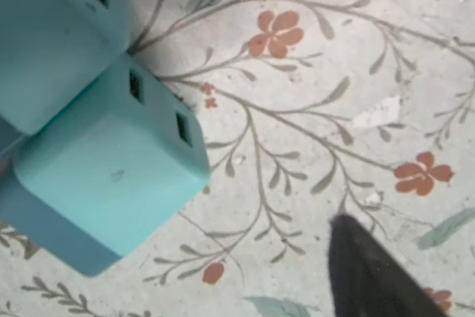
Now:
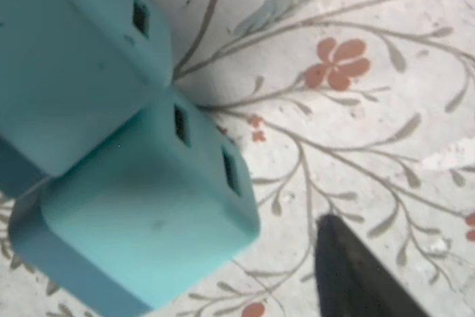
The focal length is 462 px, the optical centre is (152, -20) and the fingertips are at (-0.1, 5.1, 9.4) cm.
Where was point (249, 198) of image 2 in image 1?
[200, 151]
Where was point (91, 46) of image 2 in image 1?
[58, 14]
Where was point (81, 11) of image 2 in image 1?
out of view
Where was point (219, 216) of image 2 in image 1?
[170, 161]
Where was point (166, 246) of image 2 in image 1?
[126, 193]
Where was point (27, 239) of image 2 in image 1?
[2, 198]
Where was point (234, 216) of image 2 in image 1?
[184, 160]
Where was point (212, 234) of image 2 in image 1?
[166, 178]
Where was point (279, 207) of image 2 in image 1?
[232, 168]
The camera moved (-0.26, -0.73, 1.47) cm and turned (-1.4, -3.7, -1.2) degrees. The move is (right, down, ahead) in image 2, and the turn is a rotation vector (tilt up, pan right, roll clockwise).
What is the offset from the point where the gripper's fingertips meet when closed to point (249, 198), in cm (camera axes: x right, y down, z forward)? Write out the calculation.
Same point in image 1: (200, 151)
Lens distortion: small
Corrected for the turn = (200, 151) rotated by (1.4, 3.7, 1.2) degrees = (226, 141)
Shift in y = 141 - 198 = -57 px
Pixels from centre = 141 - (-20) = 161 px
Depth = (focal length * move down - pixels from centre * move ahead) / shift = (462 * (-0.73) - 161 * 1.47) / (-57) = (-337.26 - 236.67) / (-57) = -573.93 / (-57) = 10.1 cm
Right of the camera: about 2.1 cm
Down from the camera: about 4.5 cm
Offset = (right, down, depth) - fingertips = (2.1, 4.5, 10.1) - (-0.1, 5.1, 9.4) = (2.2, -0.6, 0.7) cm
Between the fingers? maybe
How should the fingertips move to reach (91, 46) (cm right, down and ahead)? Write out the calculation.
Same point in image 1: (58, 14)
Lens distortion: small
Corrected for the turn = (58, 14) rotated by (1.4, 3.7, 1.2) degrees = (88, 1)
Shift in y = 1 - 46 = -45 px
Pixels from centre = 1 - (-20) = 21 px
Depth = (focal length * move down - pixels from centre * move ahead) / shift = (462 * (-0.73) - 21 * 1.47) / (-45) = (-337.26 - 30.87) / (-45) = -368.13 / (-45) = 8.2 cm
Right of the camera = (x - centre x) * depth / focal length = (91 - 152) * 8.2 / 462 = -1.1 cm
Down from the camera = (y - centre y) * depth / focal length = (46 - (-20)) * 8.2 / 462 = 1.2 cm
Offset = (right, down, depth) - fingertips = (-1.1, 1.2, 8.2) - (-0.1, 5.1, 9.4) = (-1.0, -3.9, -1.2) cm
Between the fingers? no
